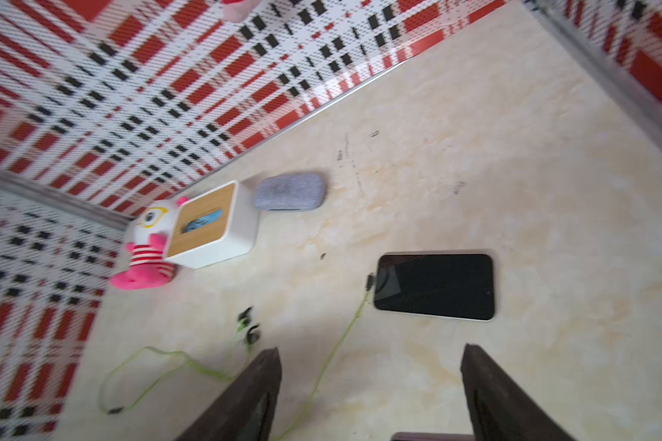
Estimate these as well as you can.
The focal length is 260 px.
The approach depth from the fingertips to the phone at (432,284) is about 7.4 inches.
To line the gripper up with the phone at (432,284), it needs to move 3.0 inches right.
